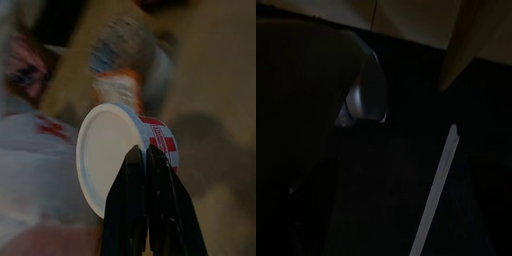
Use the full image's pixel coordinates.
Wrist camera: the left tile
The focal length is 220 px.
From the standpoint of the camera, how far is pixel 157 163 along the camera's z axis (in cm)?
8.5

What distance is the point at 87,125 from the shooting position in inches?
5.89

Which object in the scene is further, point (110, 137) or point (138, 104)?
point (138, 104)

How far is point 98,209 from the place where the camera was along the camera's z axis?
138mm

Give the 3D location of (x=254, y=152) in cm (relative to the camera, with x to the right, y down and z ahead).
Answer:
(8.4, 1.6, 14.2)

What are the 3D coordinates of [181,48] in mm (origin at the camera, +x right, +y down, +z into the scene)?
(55, -81, 221)

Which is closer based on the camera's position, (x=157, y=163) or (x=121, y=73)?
(x=157, y=163)

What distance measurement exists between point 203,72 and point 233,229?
127mm

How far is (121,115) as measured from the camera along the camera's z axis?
0.12m

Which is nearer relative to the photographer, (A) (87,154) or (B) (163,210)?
(B) (163,210)

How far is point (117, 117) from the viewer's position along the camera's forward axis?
0.13 metres

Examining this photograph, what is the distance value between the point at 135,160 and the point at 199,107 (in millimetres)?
113

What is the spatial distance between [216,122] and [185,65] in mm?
71

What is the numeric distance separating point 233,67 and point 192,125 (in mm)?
57

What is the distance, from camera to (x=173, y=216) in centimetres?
6.4

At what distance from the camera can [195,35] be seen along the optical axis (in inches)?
8.44

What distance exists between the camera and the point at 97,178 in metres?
0.15
